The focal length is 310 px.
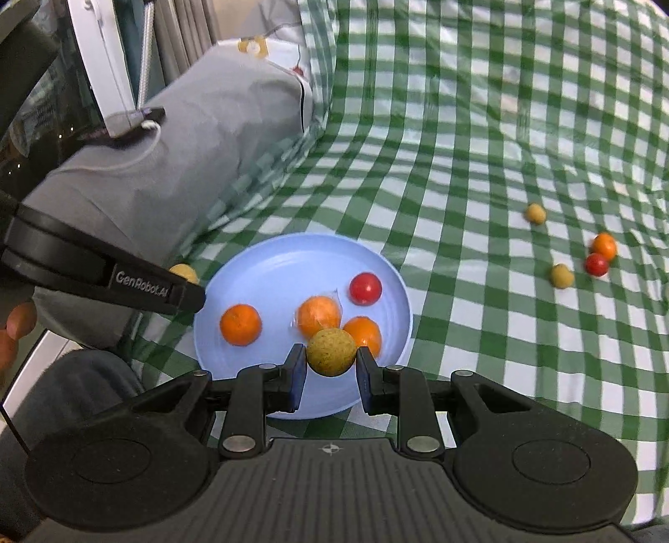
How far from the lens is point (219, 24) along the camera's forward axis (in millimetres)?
718

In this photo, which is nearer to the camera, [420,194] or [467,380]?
[467,380]

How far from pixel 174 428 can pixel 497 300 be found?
31.1 centimetres

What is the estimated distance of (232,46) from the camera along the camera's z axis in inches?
18.92

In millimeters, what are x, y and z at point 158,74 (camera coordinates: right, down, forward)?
(-473, -557, 613)

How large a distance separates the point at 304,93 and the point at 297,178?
0.174 meters

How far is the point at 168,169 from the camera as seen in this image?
0.304m

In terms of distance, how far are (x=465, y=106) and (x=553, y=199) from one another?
9.08 inches

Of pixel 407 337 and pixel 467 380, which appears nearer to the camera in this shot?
pixel 467 380

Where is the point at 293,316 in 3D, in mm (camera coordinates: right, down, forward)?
(-37, 35, 292)

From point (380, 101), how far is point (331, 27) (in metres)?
0.179

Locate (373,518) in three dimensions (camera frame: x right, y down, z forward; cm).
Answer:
(0.6, 3.7, 3.8)

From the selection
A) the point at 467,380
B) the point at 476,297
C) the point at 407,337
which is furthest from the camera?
the point at 476,297

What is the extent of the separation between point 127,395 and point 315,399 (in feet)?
0.592

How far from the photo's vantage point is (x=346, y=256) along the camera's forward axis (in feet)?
1.067

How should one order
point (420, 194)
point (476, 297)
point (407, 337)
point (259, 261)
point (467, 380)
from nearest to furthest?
point (467, 380), point (407, 337), point (476, 297), point (259, 261), point (420, 194)

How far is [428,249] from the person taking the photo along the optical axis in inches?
13.70

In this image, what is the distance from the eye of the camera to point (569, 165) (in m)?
0.415

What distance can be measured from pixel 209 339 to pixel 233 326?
1.23 inches

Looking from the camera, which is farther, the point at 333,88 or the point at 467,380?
the point at 333,88

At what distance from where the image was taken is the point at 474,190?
408 millimetres

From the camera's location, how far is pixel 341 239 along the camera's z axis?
0.328 m

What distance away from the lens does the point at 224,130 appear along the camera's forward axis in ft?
1.197
